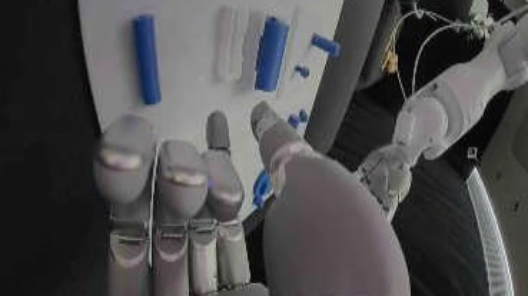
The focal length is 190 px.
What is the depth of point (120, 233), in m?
0.073
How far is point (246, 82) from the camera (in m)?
0.212
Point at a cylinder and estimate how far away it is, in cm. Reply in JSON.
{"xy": [271, 56], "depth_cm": 17.9}
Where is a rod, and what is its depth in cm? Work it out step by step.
Location: (149, 59)
Endpoints: (142, 15), (151, 104)
Apparent size = sqrt((151 - 142)^2 + (104 - 15)^2) = 89 px
Physical size ≈ 5.1 cm
Distance = focal length * physical size / apparent size = 190 * 5.1 / 89 = 10.9 cm
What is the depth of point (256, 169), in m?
0.339
